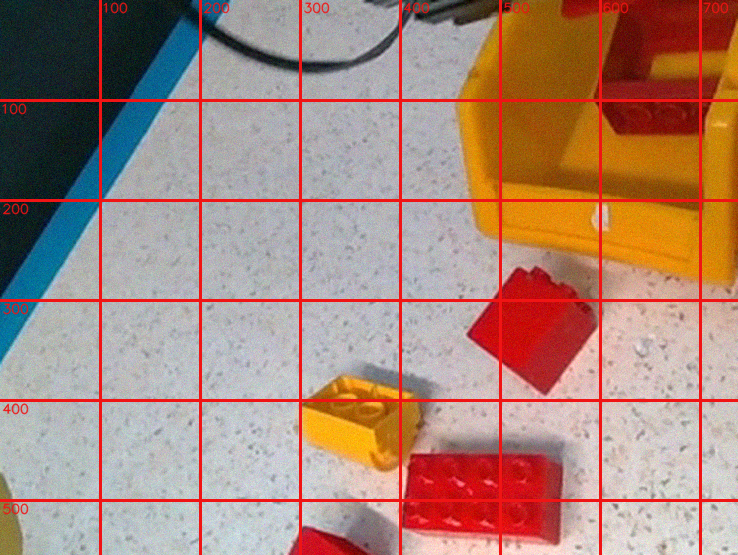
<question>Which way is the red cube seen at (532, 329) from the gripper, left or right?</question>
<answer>Right.</answer>
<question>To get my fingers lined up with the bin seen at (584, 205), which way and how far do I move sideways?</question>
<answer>73mm right.</answer>
